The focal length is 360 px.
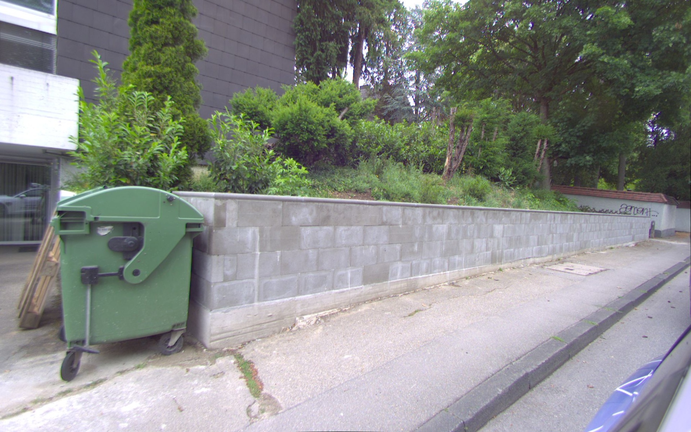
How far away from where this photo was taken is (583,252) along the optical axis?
10.3m

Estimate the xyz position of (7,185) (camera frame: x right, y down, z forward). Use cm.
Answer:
(-798, -60, 855)

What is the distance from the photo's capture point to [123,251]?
2823 mm

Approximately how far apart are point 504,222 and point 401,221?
3.20 metres

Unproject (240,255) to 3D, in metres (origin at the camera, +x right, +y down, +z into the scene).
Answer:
(-0.97, 0.40, 3.46)

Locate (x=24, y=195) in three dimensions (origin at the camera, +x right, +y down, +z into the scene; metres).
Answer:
(-7.72, -0.38, 8.71)

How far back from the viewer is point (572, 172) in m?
22.3

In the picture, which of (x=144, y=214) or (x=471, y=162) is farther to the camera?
(x=471, y=162)

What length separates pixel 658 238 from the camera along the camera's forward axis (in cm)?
1735

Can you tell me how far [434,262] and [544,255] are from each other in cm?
450

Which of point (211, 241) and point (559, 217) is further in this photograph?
point (559, 217)

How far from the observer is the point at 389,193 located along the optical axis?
689 cm

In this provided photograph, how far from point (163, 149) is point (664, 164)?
1011 inches

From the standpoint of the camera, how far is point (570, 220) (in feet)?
31.4

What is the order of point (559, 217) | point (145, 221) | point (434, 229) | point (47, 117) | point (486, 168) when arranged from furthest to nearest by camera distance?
1. point (486, 168)
2. point (559, 217)
3. point (47, 117)
4. point (434, 229)
5. point (145, 221)

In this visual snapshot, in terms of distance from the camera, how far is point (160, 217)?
2.89 meters

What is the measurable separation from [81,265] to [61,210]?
0.41 metres

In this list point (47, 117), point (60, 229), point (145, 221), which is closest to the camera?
point (60, 229)

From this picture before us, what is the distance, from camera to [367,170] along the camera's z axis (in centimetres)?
804

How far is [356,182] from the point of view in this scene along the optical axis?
23.6ft

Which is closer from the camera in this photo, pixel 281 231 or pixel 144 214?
pixel 144 214

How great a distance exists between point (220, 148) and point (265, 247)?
185 centimetres

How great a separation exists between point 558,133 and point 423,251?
612 inches
